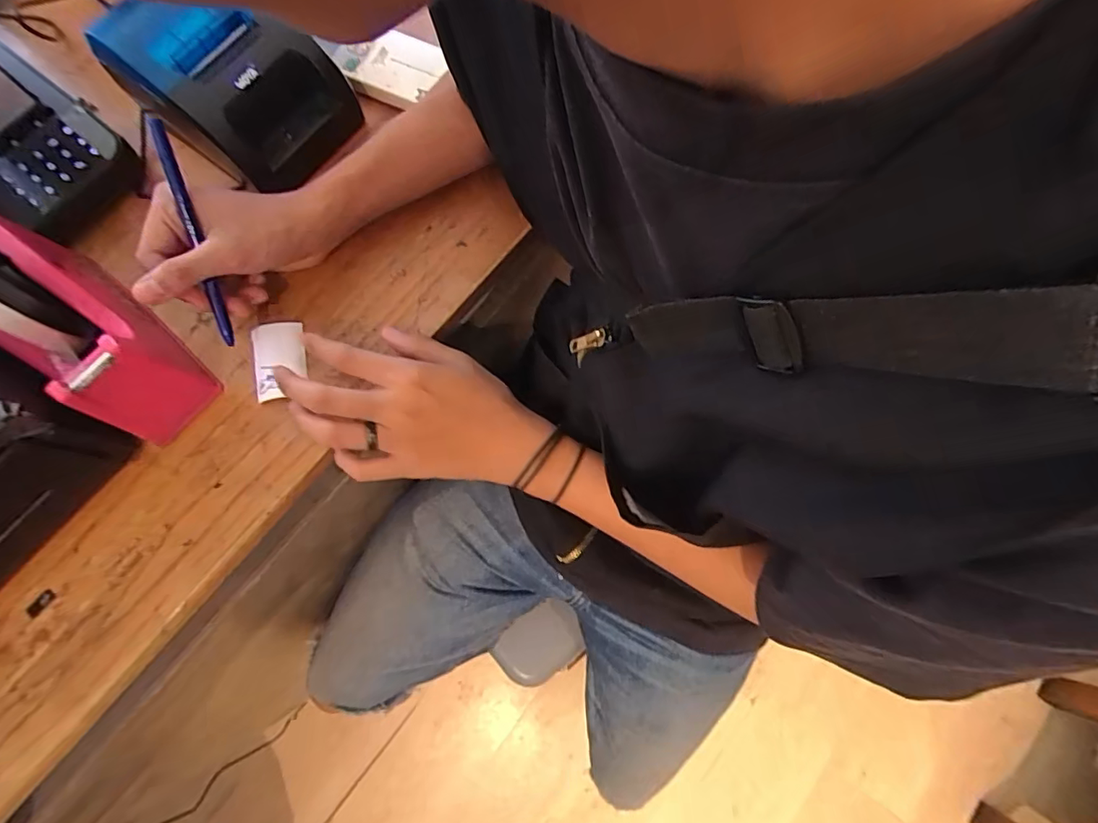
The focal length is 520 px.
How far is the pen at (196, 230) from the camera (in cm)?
32.5
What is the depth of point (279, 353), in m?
0.373
